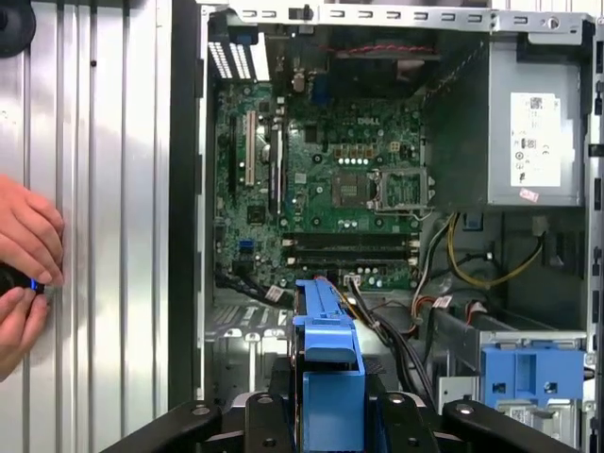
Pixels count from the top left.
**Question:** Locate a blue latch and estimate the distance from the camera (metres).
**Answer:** (533, 373), 0.301 metres

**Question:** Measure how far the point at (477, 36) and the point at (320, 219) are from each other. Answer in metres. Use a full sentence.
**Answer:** The distance from the point at (477, 36) to the point at (320, 219) is 0.237 metres.

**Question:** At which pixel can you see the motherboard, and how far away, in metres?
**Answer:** (330, 179), 0.447 metres

